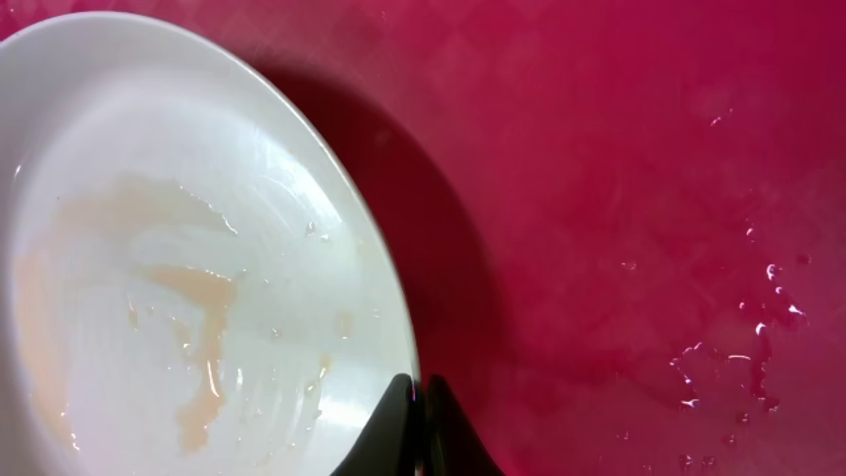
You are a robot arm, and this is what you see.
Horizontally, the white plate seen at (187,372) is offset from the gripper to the left.
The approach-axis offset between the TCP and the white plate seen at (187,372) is 3.0 cm.
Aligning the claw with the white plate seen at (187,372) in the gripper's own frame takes 7.2 cm to the left and 2.2 cm down.
